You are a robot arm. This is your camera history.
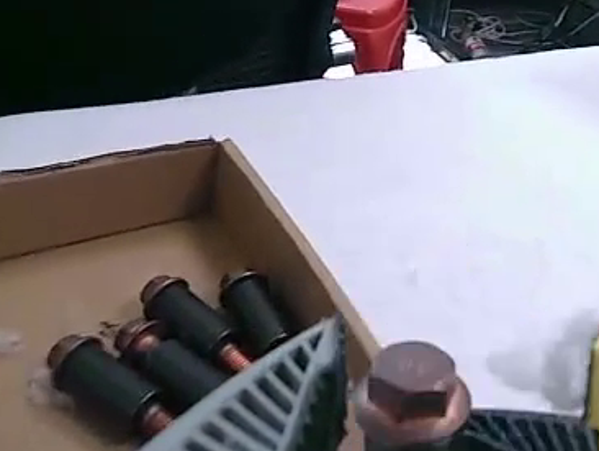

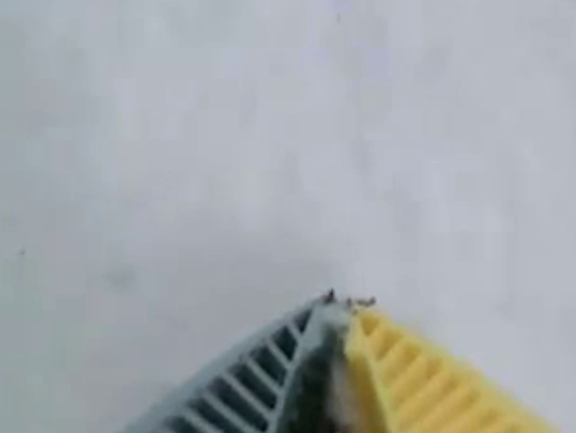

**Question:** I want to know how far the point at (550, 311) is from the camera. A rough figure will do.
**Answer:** About 0.16 m from the camera.

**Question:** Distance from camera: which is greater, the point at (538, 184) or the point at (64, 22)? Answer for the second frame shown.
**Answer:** The point at (64, 22) is the farther one.

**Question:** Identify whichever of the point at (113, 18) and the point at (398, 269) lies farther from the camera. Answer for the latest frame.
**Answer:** The point at (113, 18), I'd say.

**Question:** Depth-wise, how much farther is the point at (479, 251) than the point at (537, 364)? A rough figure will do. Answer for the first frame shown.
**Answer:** by 0.05 m

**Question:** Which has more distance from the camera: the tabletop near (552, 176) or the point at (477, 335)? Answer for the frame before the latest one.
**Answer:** It would be the tabletop near (552, 176).

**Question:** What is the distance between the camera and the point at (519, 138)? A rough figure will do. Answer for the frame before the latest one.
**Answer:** Maybe 0.40 m.

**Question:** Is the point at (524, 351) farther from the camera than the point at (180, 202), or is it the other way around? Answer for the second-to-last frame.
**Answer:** I'd go with the point at (180, 202).

